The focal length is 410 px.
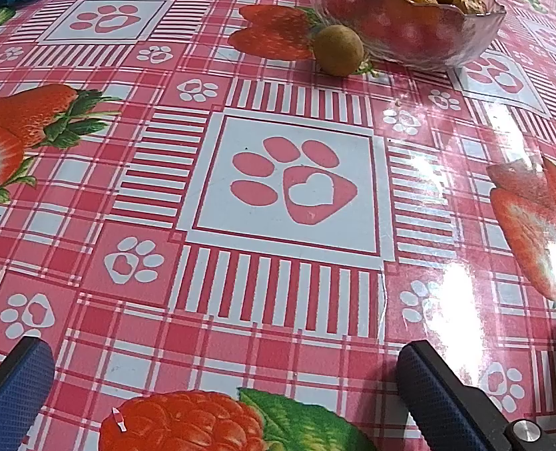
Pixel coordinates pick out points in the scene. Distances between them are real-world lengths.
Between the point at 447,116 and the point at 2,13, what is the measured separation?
318mm

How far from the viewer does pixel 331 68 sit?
19.4 cm

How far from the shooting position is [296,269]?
13.3 centimetres

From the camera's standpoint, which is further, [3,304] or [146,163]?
[146,163]

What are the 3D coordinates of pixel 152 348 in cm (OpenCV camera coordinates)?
(-3.6, 3.6, 11.2)

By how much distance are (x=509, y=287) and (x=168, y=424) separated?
0.127 m

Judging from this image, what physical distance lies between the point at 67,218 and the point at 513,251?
0.567 ft

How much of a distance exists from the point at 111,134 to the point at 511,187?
0.181m

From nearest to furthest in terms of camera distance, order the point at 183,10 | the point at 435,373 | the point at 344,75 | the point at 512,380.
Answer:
1. the point at 435,373
2. the point at 512,380
3. the point at 344,75
4. the point at 183,10

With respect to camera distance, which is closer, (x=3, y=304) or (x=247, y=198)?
(x=3, y=304)

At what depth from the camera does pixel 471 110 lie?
7.94 inches

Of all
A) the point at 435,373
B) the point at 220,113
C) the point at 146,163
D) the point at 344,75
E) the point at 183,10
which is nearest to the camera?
the point at 435,373

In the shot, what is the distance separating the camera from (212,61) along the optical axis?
0.199m

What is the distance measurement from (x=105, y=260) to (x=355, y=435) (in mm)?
95

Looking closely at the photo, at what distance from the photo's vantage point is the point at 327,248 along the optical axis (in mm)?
139

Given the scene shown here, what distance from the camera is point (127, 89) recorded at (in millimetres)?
179

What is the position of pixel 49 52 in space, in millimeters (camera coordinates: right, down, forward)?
(-130, -102, 198)

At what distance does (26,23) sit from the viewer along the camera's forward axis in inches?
8.69

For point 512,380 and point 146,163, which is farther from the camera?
point 146,163

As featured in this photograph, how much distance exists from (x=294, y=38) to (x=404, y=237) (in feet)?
0.463

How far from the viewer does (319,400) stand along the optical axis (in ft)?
0.355

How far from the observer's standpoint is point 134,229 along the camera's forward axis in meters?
0.135

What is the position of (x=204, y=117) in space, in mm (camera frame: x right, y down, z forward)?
(-31, -47, 172)
